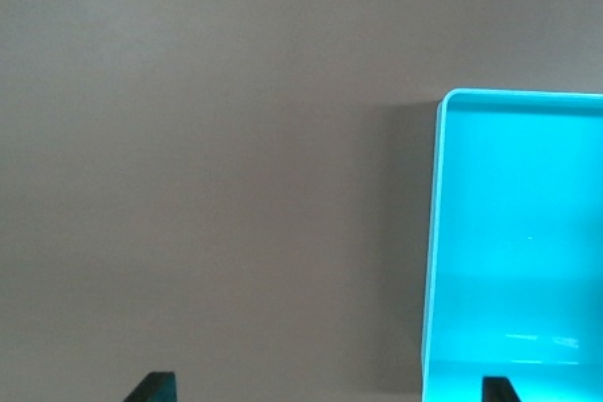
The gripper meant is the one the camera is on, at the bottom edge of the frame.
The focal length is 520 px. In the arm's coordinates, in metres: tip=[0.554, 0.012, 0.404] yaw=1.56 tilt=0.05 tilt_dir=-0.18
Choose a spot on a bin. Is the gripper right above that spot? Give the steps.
Bin: at (432, 276)
Where the gripper would land: (357, 188)
Error right in the picture ≈ 0.070 m
Error up in the picture ≈ -0.069 m
Picture right, in the arm's axes = (cos(yaw), sin(yaw)) = (cos(1.56), sin(1.56)) = (0.011, 1.000)
Picture up, in the arm's axes = (-sin(yaw), cos(yaw)) = (-1.000, 0.011)
Move = error right × picture right + error up × picture up = 0.070 × (0.011, 1.000) + (-0.069) × (-1.000, 0.011) = (0.070, 0.069) m
Goal = tip + move = (0.554, 0.012) + (0.070, 0.069) = (0.624, 0.081) m
Distance to move = √(0.070² + 0.069²) = 0.098 m
Lined up (within 0.02 m)? 0.098 ≥ 0.02, so no
